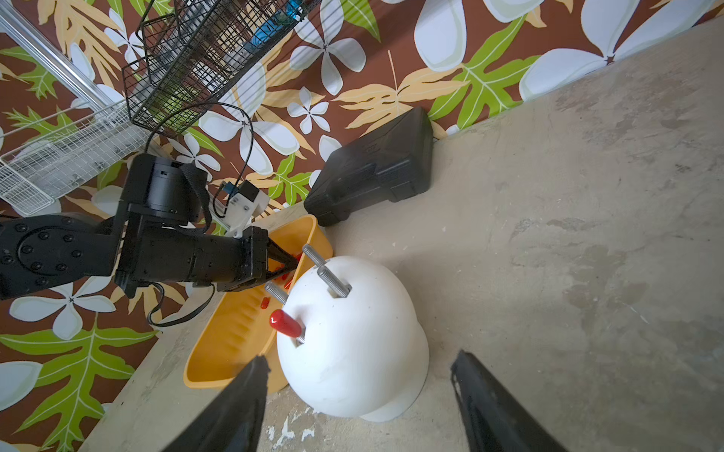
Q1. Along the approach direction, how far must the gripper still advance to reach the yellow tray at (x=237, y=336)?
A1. 212 mm

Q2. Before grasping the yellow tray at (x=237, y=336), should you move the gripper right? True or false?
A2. false

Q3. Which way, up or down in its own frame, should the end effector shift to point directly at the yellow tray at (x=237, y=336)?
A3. down

